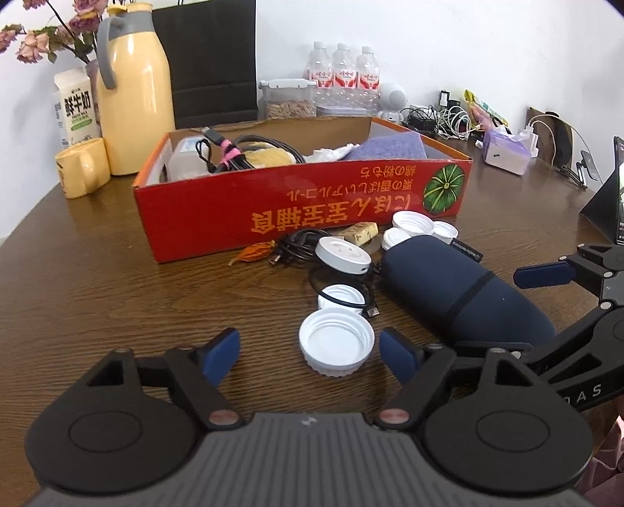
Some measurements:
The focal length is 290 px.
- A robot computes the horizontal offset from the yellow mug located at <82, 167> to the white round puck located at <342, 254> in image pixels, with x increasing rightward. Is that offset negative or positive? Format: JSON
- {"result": "positive"}
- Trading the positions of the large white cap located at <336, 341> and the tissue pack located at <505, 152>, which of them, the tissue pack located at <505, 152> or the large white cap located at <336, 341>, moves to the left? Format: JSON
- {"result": "the tissue pack"}
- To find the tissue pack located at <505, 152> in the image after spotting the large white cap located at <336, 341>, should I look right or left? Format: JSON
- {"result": "right"}
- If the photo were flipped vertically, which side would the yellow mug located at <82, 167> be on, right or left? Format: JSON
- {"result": "left"}
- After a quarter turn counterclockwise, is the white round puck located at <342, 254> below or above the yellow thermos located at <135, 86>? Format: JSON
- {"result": "above"}
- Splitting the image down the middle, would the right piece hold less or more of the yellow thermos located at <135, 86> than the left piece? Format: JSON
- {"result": "less"}
